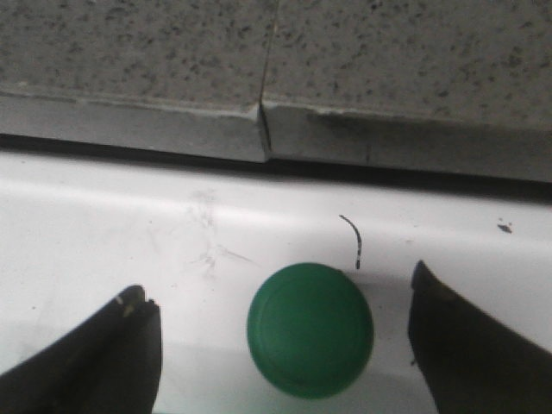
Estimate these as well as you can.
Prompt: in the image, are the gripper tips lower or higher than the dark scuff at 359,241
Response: Lower.

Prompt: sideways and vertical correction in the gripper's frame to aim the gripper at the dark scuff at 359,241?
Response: 4.0 cm right, then 2.6 cm down.

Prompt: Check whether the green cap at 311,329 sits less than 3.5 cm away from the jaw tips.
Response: Yes.

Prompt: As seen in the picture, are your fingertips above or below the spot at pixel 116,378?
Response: Above.

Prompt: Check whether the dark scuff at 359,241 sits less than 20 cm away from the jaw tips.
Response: Yes.

